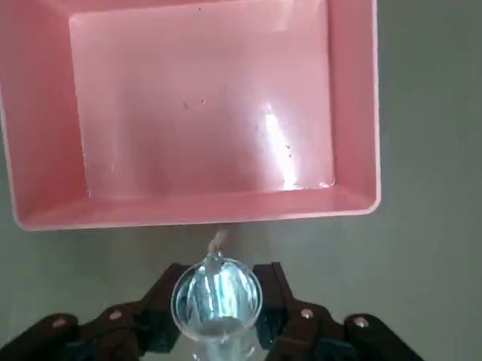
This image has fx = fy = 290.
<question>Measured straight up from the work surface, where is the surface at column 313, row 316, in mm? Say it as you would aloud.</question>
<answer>two hundred fifty-three millimetres</answer>
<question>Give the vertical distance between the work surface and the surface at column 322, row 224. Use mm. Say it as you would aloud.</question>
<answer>zero millimetres</answer>
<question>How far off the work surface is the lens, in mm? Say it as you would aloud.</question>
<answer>three hundred forty-eight millimetres</answer>
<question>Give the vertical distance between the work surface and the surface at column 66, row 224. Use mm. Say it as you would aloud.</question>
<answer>one hundred one millimetres</answer>
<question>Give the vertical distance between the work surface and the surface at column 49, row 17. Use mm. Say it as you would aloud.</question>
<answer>thirty-one millimetres</answer>
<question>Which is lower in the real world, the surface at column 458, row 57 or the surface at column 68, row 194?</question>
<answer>the surface at column 458, row 57</answer>
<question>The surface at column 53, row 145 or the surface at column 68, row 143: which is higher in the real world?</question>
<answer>the surface at column 53, row 145</answer>
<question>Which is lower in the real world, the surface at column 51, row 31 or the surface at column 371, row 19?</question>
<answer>the surface at column 51, row 31</answer>
